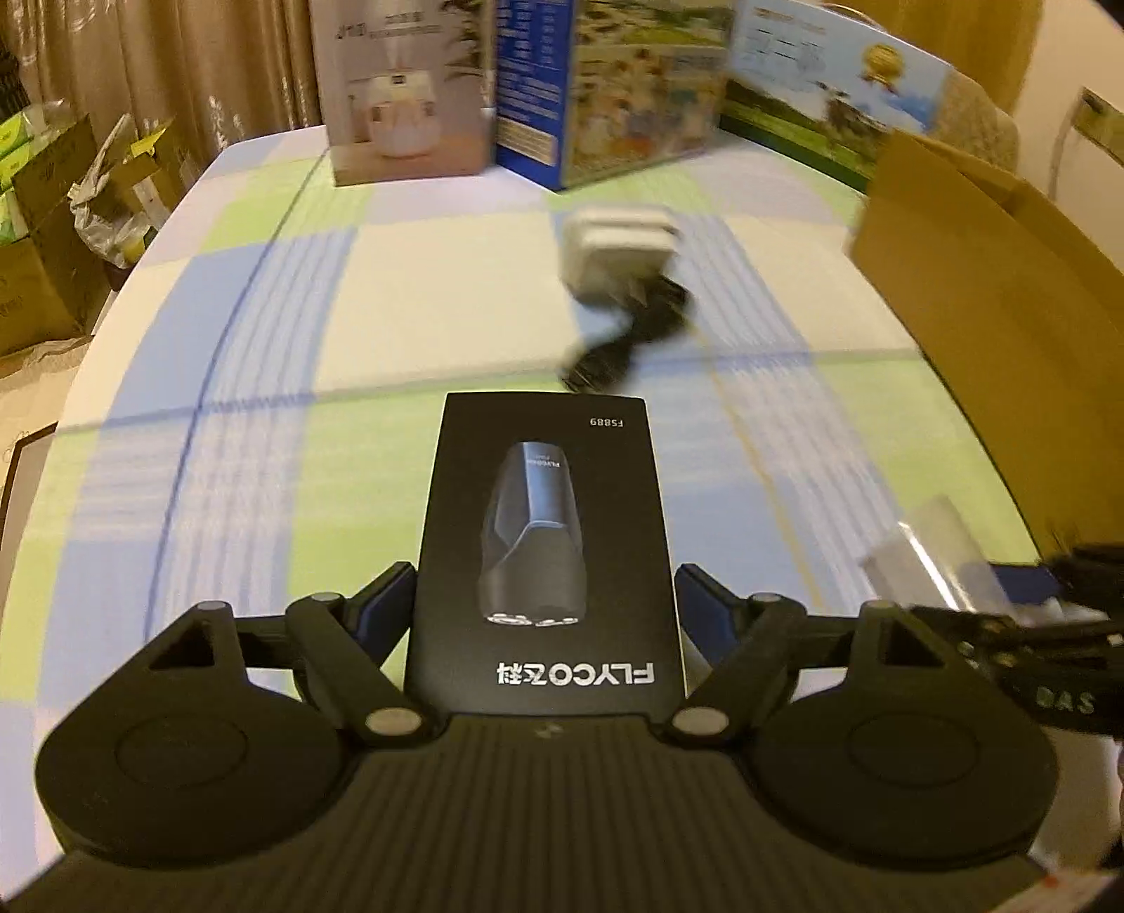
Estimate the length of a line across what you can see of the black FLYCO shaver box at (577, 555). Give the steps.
Actual size ~ 7.2 cm
Edge pixels: (421, 549), (668, 559)
Size in the image = sqrt((668 - 421)**2 + (559 - 549)**2) = 247 px
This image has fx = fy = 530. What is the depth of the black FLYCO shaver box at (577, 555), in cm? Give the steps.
Depth = focal length * actual size / size in the image = 530 * 7.2 / 247 = 15.4 cm
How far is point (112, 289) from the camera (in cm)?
78.5
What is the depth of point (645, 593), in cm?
14.1
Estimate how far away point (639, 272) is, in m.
0.289
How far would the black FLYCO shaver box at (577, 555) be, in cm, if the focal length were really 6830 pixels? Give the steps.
Depth = focal length * actual size / size in the image = 6830 * 7.2 / 247 = 199.1 cm
